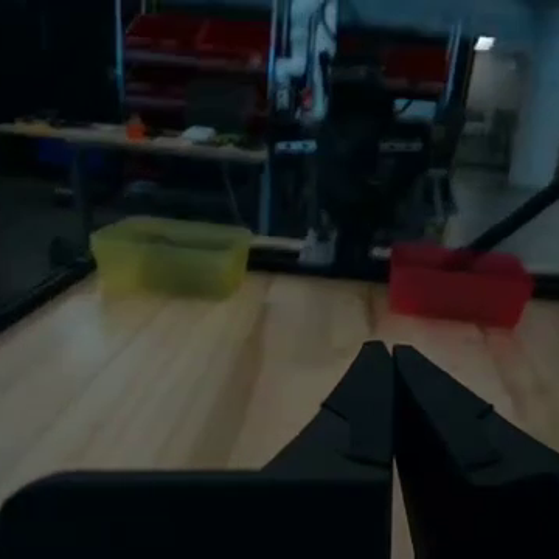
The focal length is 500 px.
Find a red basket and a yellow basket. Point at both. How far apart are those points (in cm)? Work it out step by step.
Red basket: pixel (482, 295), depth ≈ 64.2 cm
Yellow basket: pixel (171, 256), depth ≈ 62.5 cm
Offset in the image plane ≈ 39.3 cm
Depth offset = 64.2 - 62.5 = 1.7 cm
Distance = √(offset in the image plane² + depth offset²) = √(39.3² + 1.7²) = 39.3 cm
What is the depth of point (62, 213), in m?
3.64
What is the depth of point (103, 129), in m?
2.89
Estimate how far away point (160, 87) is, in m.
3.46
